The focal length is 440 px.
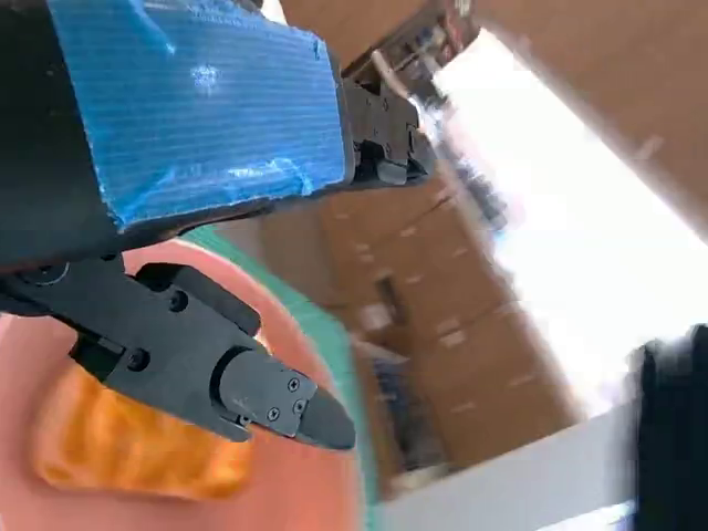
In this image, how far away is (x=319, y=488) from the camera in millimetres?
269

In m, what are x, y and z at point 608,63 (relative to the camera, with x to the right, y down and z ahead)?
(1.269, -1.013, 2.124)

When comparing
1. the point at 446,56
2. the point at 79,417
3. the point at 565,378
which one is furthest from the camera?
the point at 446,56

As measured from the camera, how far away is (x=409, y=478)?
1573mm

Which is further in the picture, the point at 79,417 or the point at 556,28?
the point at 556,28

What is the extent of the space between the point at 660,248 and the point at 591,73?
3.138 ft

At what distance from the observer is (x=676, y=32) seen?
197.6cm

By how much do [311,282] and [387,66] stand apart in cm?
177.2

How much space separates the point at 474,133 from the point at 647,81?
894 millimetres

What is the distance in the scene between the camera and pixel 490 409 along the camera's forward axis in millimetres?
1834

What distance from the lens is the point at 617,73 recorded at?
6.820 ft

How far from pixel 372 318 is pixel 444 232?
58.1 centimetres

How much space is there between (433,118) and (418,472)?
2.11 m

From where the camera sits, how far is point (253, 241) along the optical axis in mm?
1943

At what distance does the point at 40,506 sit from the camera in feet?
0.64

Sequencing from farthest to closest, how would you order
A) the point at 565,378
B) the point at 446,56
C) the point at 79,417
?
1. the point at 446,56
2. the point at 565,378
3. the point at 79,417

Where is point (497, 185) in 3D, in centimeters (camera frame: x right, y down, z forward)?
(80.6, -46.3, 241.4)

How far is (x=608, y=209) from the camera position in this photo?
2.04 metres

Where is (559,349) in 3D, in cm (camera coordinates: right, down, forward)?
(88.9, 34.7, 185.7)

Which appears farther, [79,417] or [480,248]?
[480,248]

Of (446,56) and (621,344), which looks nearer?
(621,344)

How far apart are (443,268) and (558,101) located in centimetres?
113.9

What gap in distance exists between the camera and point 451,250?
220.3cm
